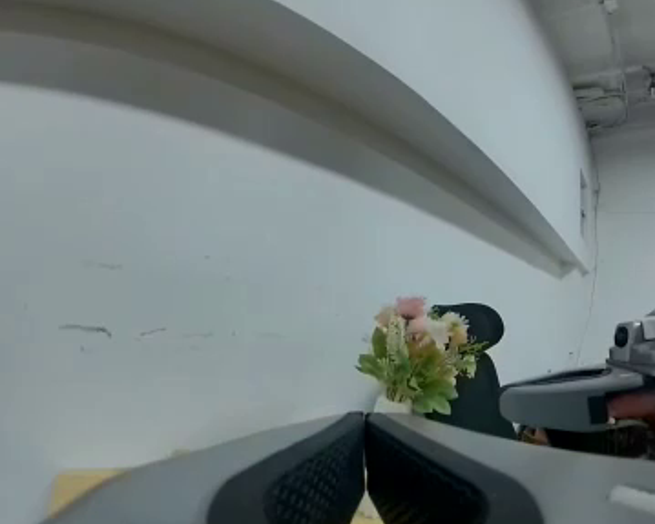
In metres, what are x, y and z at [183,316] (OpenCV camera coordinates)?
(-0.244, 0.089, 0.440)

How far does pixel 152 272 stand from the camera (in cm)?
41.3

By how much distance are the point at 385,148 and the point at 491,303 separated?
0.815 meters

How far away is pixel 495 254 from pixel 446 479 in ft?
3.871

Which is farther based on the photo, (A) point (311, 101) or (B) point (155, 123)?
(A) point (311, 101)

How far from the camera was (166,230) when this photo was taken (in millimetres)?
422

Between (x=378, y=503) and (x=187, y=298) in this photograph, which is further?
(x=187, y=298)

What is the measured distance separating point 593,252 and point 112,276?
3483 mm

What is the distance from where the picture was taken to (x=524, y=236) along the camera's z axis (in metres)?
1.220

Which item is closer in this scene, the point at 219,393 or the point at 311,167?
the point at 219,393

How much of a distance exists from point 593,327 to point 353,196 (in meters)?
3.070

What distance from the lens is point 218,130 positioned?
17.83 inches

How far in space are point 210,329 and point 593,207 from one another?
3.444 metres

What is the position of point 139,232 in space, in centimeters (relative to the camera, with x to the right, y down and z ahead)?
(-29.6, -4.8, 40.0)

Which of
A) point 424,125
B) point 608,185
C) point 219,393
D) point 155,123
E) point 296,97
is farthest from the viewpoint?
point 608,185

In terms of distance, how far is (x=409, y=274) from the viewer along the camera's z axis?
2.394 ft

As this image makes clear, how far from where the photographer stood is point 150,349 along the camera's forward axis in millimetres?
410

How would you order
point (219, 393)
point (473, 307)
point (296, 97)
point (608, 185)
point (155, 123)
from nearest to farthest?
1. point (155, 123)
2. point (219, 393)
3. point (296, 97)
4. point (473, 307)
5. point (608, 185)

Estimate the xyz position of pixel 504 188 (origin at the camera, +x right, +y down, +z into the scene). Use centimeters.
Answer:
(59.8, -26.2, 81.7)

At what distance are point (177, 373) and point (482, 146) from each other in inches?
33.34

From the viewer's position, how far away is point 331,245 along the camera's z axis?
1.933 feet

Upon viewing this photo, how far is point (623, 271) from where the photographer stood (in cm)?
183.9

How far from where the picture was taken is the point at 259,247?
1.666 feet
